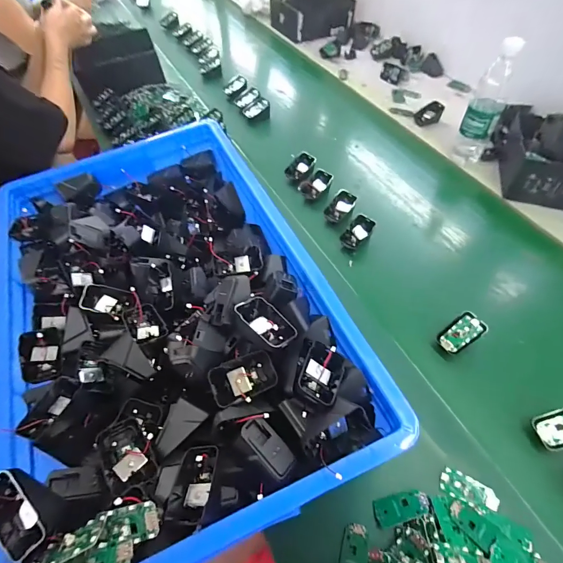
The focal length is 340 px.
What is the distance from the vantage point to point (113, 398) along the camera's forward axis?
1.331ft

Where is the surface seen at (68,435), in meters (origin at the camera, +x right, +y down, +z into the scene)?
(-0.232, 0.170, 0.362)

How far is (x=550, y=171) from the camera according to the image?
0.65 metres

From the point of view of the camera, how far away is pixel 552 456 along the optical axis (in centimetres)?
43.3

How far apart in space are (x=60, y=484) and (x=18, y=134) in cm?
71.2

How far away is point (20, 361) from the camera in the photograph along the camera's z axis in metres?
0.41

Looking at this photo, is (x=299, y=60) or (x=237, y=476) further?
(x=299, y=60)

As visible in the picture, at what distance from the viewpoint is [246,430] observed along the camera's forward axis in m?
0.33

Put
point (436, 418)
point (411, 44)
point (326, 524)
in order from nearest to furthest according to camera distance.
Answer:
point (326, 524), point (436, 418), point (411, 44)

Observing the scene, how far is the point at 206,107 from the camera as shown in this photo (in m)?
0.97

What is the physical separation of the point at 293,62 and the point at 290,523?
146.0 centimetres

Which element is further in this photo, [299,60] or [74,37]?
[299,60]

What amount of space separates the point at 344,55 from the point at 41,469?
4.306ft

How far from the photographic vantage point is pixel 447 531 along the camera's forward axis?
0.36m

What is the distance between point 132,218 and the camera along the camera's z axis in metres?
0.57

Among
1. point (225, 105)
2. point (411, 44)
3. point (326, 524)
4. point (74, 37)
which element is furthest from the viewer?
point (411, 44)

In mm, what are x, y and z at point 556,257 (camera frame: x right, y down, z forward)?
(529, -42, 640)

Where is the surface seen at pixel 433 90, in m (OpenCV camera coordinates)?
(0.474, -0.584, 1.085)

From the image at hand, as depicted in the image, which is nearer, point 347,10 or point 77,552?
point 77,552

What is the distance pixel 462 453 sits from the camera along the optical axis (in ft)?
1.46

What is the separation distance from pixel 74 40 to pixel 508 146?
1.03 metres

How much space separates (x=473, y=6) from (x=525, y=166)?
0.62m

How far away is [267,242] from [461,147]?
0.54m
